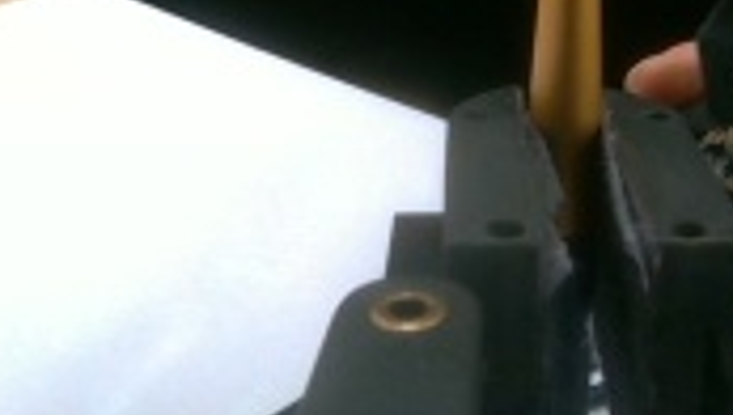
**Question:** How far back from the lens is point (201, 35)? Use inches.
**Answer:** roughly 22.2in

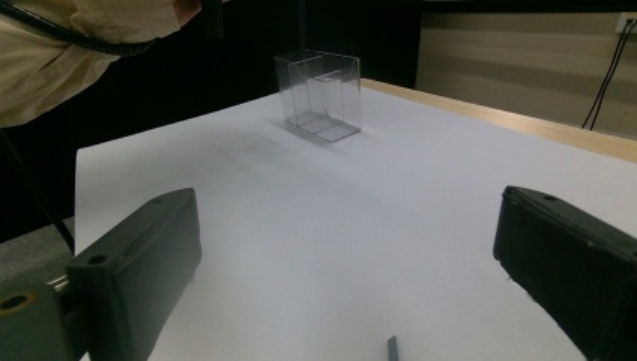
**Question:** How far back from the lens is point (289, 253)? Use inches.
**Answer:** roughly 11.0in

